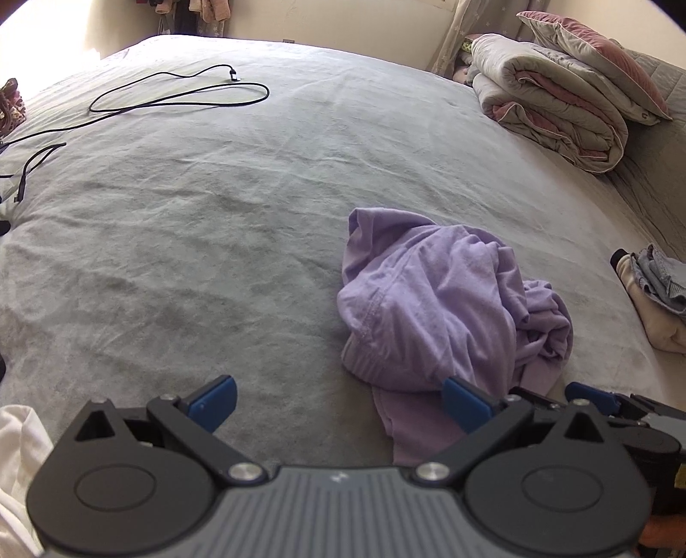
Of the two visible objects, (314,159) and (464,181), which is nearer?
(314,159)

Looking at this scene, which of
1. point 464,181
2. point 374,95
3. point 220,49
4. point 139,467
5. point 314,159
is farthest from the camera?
point 220,49

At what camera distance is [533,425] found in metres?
0.079

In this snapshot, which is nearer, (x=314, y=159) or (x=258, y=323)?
(x=258, y=323)

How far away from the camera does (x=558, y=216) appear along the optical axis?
42.8cm

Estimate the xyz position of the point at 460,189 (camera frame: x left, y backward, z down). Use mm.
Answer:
(-163, -388, -152)

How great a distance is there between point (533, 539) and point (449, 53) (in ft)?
7.633

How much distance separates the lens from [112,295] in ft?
0.631

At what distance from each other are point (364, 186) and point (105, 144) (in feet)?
1.187

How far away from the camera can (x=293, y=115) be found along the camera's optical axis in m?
0.439

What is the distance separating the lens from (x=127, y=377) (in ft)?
0.532

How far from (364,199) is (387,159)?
0.117 metres

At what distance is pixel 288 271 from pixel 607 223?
67.3cm

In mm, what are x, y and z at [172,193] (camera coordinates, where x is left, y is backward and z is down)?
(163, -272, -107)

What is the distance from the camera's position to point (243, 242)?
0.820 feet

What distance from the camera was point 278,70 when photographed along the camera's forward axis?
2.111 feet

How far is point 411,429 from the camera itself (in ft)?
0.573
